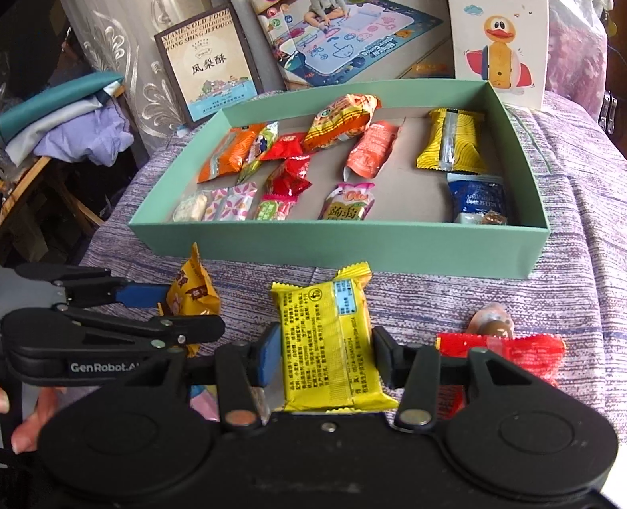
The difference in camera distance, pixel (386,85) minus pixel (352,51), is -9.4 cm.
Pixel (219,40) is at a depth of 44.0 cm.
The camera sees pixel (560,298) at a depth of 16.0 cm.
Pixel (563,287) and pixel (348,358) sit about 17.6 cm from each other.
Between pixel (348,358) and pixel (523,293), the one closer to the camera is pixel (348,358).
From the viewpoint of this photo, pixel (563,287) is 16.2 cm away.
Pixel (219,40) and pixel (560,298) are 63.8 cm apart.
